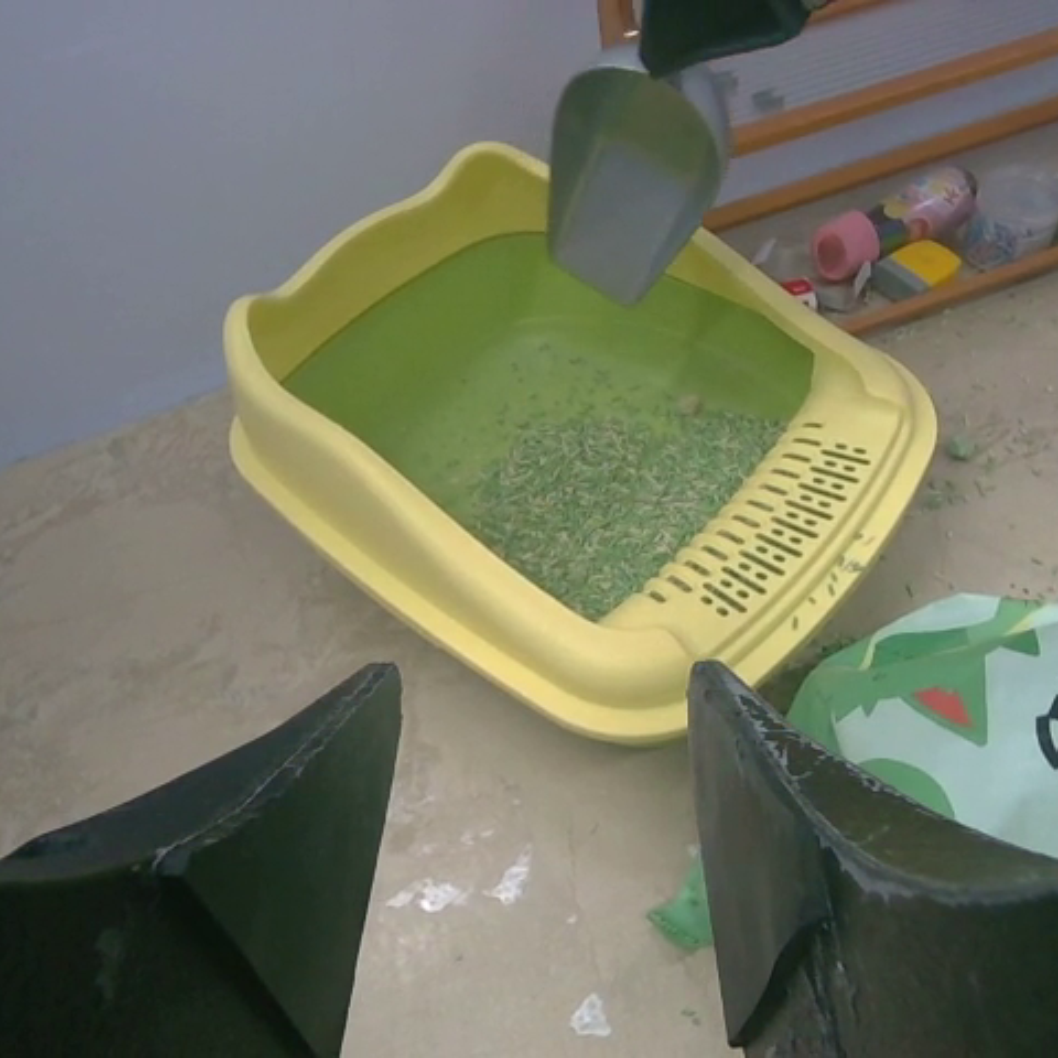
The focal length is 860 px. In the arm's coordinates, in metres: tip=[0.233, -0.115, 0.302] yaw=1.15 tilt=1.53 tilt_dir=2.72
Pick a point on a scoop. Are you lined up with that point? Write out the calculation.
Scoop: pixel (640, 144)
Where the gripper would land, going straight down: (665, 1018)
Error right in the image ~ 0.026 m, ignoring height (the point only appears left of the landing spot because of the viewpoint)
Error up in the image ~ 0.290 m
Image right, in the arm's axes = (cos(yaw), sin(yaw)) = (cos(1.15), sin(1.15)) = (0.408, 0.913)
Image up, in the arm's axes = (-sin(yaw), cos(yaw)) = (-0.913, 0.408)
Move = error right * image right + error up * image up = 0.026 * (0.408, 0.913) + 0.290 * (-0.913, 0.408) = (-0.254, 0.142) m
New position = tip + move = (0.233, -0.115) + (-0.254, 0.142) = (-0.021, 0.027) m
Length of the move = sqrt((-0.254)**2 + 0.142**2) = 0.291 m
Lined up (within 0.02 m)? 0.291 >= 0.02, so no
